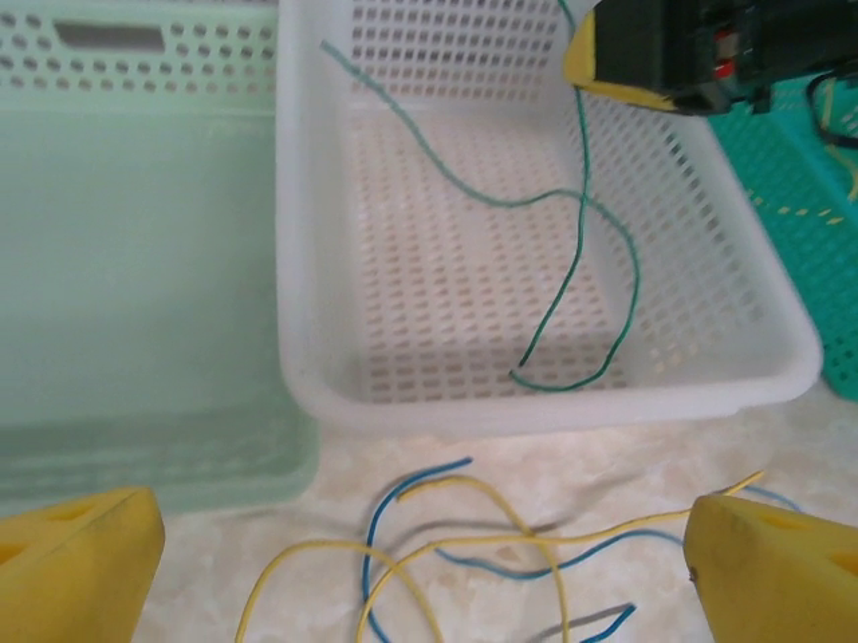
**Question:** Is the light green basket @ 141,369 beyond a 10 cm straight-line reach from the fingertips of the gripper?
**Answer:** yep

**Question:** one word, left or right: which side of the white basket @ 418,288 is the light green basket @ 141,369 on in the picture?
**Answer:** left

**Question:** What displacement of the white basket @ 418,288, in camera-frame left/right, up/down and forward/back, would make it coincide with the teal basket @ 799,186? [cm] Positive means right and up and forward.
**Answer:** [+25, +7, -1]

